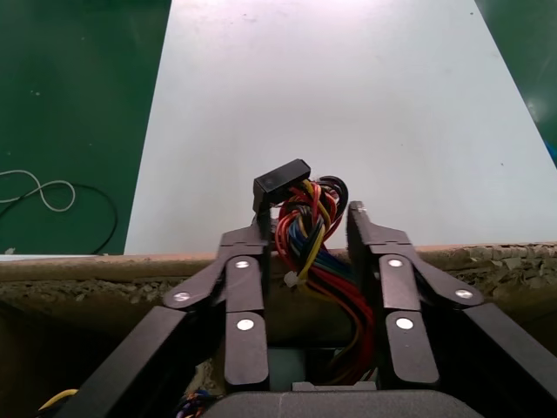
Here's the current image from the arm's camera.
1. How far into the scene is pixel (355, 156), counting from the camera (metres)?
I'd say 0.553 metres.
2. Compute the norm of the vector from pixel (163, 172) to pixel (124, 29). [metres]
roughly 1.526 metres
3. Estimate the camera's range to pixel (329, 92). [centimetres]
61.6 centimetres or so.
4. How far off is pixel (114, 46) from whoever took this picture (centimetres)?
It's roughly 168.1 centimetres from the lens.
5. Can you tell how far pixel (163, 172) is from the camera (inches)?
Depth: 21.1 inches.
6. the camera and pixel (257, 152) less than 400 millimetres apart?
No.
